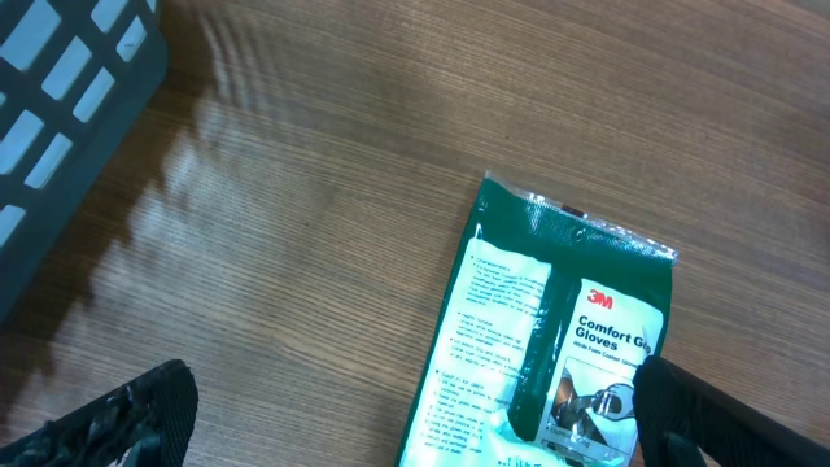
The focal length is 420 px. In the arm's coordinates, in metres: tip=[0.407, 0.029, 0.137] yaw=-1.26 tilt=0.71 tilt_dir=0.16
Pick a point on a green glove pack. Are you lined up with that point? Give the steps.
Green glove pack: pixel (554, 317)
Where the gripper would land if lowered vertically: (381, 356)
Error right in the picture ≈ 0.098 m
Error up in the picture ≈ 0.023 m
Picture right, in the arm's axes = (cos(yaw), sin(yaw)) = (cos(-1.26), sin(-1.26)) = (0.306, -0.952)
Picture up, in the arm's axes = (-sin(yaw), cos(yaw)) = (0.952, 0.306)
Move = error right × picture right + error up × picture up = 0.098 × (0.306, -0.952) + 0.023 × (0.952, 0.306) = (0.052, -0.086) m
Target = tip + move = (0.407, 0.029) + (0.052, -0.086) = (0.459, -0.057) m
Length of the move = √(0.052² + (-0.086)²) = 0.100 m
Lined up (within 0.02 m)? 0.100 ≥ 0.02, so no
